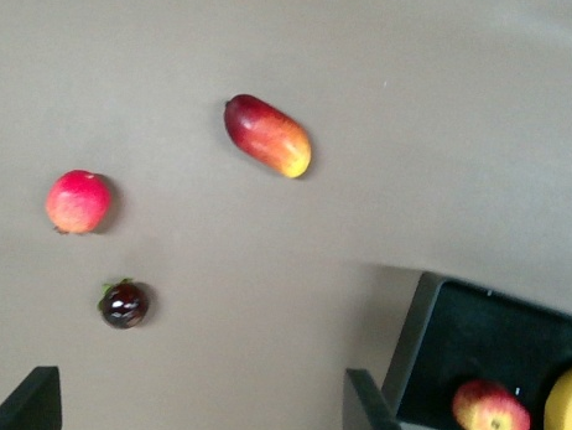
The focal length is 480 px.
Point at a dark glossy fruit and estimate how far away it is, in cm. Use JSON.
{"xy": [124, 302], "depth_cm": 60.1}
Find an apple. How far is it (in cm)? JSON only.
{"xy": [490, 414], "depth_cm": 52.2}
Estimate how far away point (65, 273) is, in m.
0.662
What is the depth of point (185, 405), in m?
0.645
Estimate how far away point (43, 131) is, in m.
0.655
